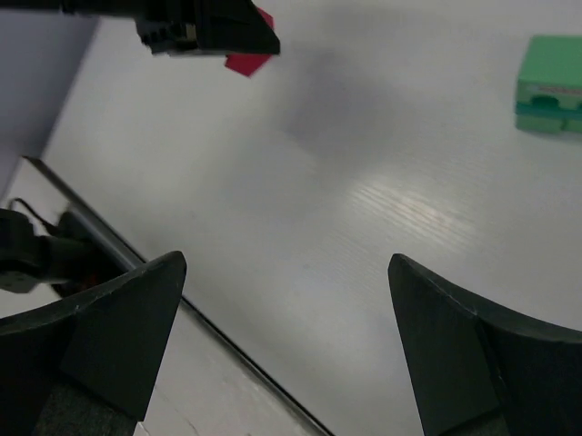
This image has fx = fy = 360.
1. Please report the distance between the lens and the red block near (245, 64).
About 32.7 centimeters from the camera.
2. how much do we shift the wrist sideways to center the fingers on the red block near (245, 64)
Estimate: 4.5 centimeters left.
